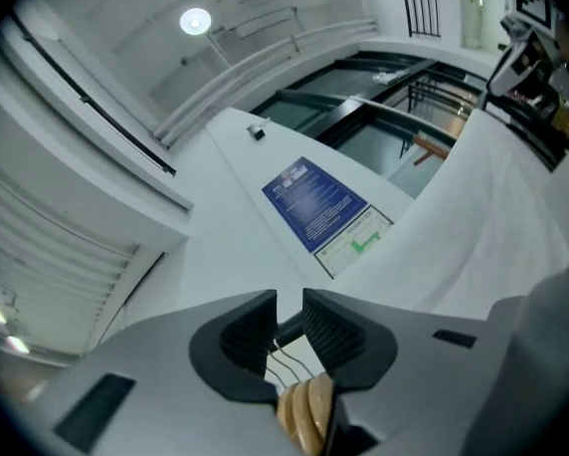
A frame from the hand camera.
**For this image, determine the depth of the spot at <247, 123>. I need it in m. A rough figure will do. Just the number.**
1.3

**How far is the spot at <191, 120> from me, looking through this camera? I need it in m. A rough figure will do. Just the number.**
2.0

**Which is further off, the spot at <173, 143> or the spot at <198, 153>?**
spot at <173, 143>

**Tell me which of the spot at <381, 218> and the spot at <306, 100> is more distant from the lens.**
spot at <306, 100>

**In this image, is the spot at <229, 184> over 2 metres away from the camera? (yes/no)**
No

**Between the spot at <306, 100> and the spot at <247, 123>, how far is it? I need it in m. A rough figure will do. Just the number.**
1.2

